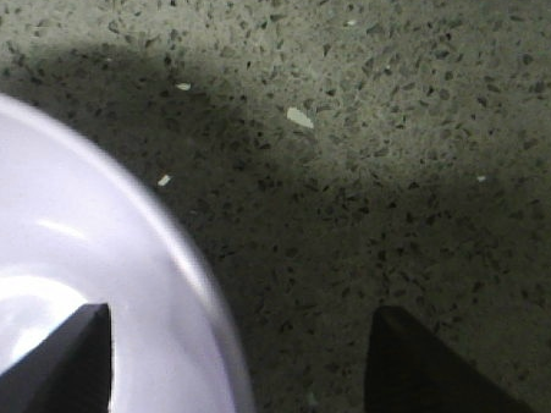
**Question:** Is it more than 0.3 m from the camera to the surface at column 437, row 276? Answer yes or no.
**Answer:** no

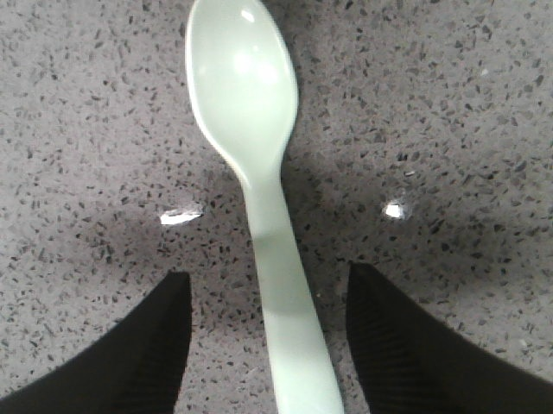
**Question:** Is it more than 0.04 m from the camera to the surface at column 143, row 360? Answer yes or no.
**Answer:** yes

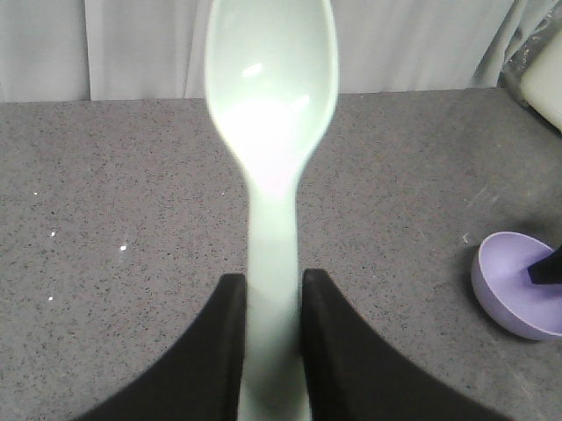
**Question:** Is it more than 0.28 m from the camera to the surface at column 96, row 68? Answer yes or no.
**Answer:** yes

